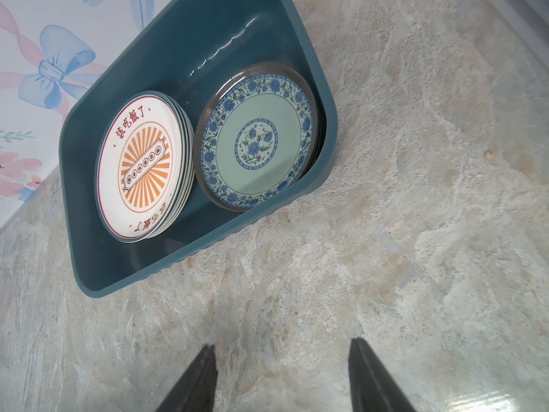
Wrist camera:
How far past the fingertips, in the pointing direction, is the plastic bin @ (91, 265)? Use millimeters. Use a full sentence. Along where the gripper points, the separation between its tips and the plastic bin @ (91, 265) is 199 mm.
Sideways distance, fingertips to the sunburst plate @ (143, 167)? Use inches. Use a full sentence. The lateral move that lines the hand up with the sunburst plate @ (143, 167) is 7.1 in to the left.
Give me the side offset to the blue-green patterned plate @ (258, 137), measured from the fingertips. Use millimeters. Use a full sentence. Laterally, the blue-green patterned plate @ (258, 137) lies away from the gripper tips by 25 mm to the left.
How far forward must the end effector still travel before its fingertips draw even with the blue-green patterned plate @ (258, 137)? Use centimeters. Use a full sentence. Depth-wise, along the approach, the blue-green patterned plate @ (258, 137) lies in front of the fingers by 21.9 cm.
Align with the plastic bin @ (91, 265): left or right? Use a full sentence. Compared with the jaws, the plastic bin @ (91, 265) is off to the left.
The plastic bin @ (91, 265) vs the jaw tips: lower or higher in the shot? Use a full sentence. In the shot, the plastic bin @ (91, 265) appears higher than the jaw tips.
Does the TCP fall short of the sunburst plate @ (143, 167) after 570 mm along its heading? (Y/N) N.
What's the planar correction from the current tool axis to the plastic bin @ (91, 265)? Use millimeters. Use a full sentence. To center the plastic bin @ (91, 265) on the tool axis, the gripper moves 243 mm to the left and 108 mm down.
